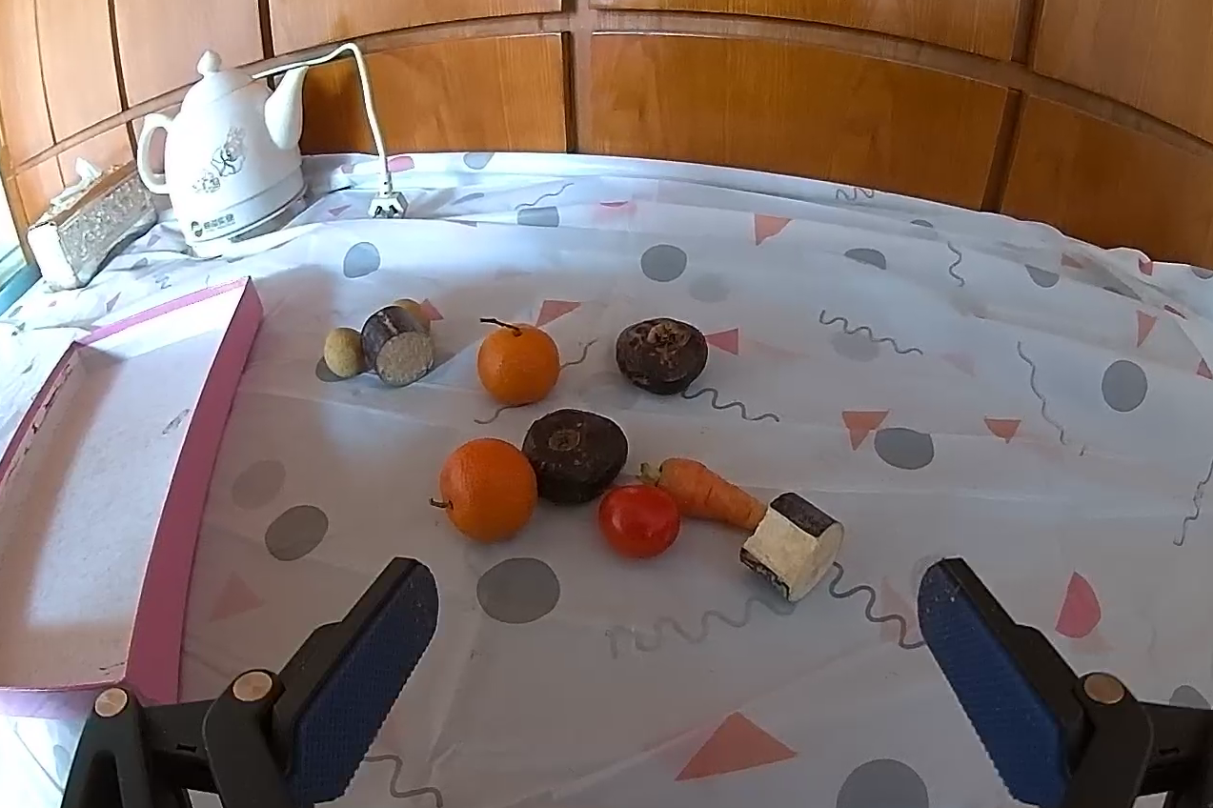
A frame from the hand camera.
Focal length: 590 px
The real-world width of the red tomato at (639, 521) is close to 3.1 centimetres.
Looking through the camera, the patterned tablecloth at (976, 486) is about 24.8 centimetres away.
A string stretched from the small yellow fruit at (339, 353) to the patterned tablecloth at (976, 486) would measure 32.8 centimetres.
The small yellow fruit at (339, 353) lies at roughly 27.5 centimetres from the camera.
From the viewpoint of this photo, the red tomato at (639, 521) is 20.9 centimetres away.
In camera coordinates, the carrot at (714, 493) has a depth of 22.8 centimetres.
